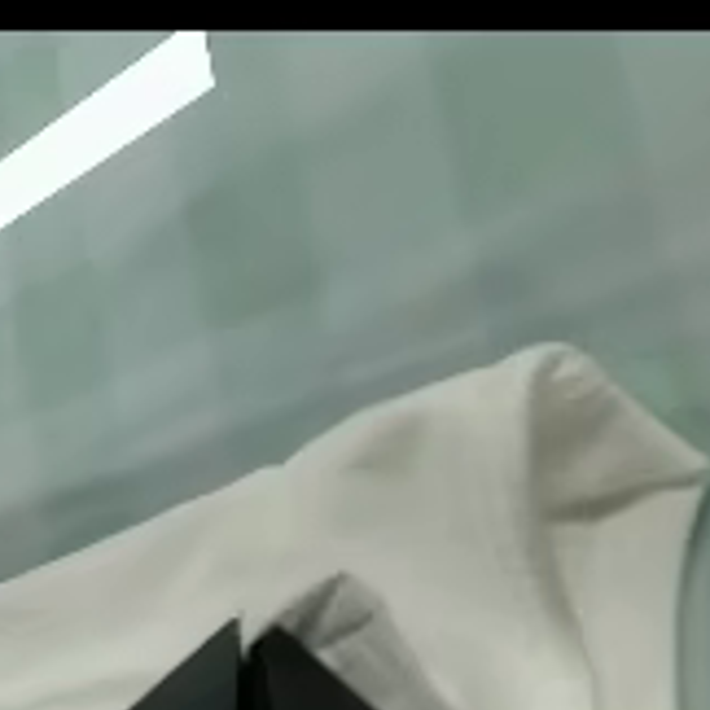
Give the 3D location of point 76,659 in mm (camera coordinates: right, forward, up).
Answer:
(-76, 265, -84)

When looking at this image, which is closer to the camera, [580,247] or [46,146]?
[580,247]

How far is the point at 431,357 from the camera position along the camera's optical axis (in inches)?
8.84

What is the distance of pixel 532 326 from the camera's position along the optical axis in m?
0.213

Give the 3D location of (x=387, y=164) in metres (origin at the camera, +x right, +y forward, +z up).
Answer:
(0.007, 0.237, 0.043)

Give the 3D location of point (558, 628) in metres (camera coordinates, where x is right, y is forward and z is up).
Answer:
(0.040, 0.199, -0.054)

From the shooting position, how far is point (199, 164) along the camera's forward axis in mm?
269

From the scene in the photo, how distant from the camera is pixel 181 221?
0.888ft

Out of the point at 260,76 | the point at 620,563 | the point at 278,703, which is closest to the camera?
the point at 278,703

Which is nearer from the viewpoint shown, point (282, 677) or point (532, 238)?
point (282, 677)

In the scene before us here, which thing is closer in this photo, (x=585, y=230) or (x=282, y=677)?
(x=282, y=677)

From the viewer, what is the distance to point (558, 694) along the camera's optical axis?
0.196m

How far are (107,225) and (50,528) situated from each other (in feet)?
0.300

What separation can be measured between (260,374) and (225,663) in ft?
0.323

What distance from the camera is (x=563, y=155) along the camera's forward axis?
0.214 meters

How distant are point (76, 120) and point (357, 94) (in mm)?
99

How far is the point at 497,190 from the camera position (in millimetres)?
221

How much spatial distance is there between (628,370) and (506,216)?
0.042m

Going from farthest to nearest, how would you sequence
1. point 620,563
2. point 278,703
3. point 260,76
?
1. point 260,76
2. point 620,563
3. point 278,703

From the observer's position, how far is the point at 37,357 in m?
0.300

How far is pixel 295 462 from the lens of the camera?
23.6cm

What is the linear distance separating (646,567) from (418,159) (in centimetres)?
10.1

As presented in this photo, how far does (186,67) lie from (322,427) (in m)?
0.108
